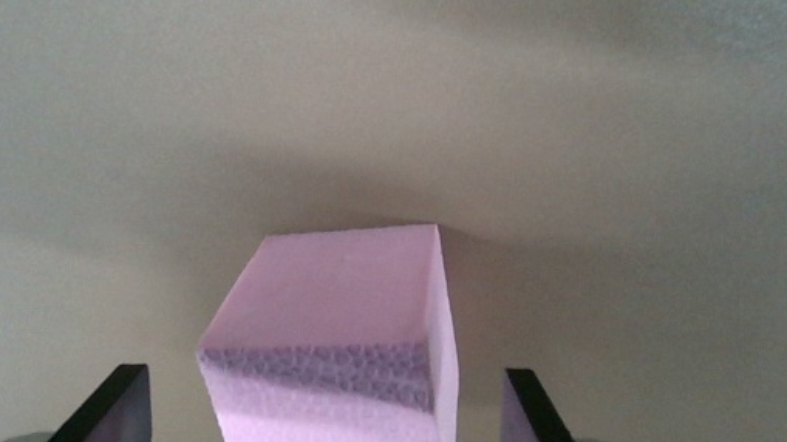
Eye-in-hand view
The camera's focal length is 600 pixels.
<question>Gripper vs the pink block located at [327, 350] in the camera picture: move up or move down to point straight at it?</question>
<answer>up</answer>
